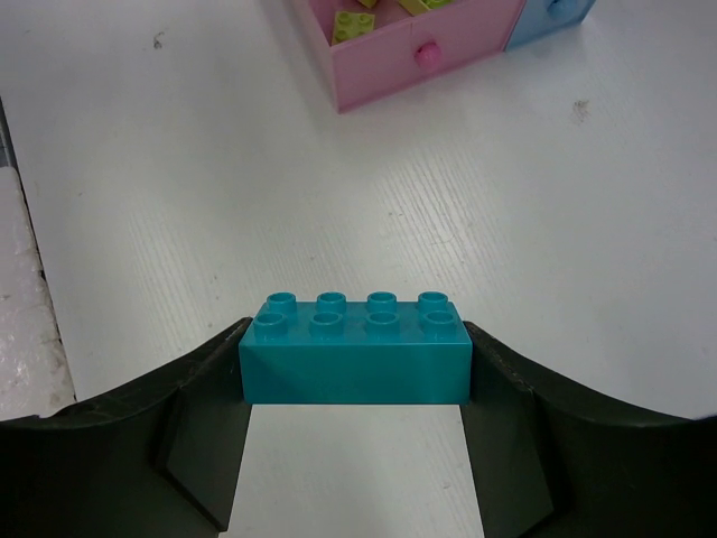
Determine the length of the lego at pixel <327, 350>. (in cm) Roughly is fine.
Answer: 6
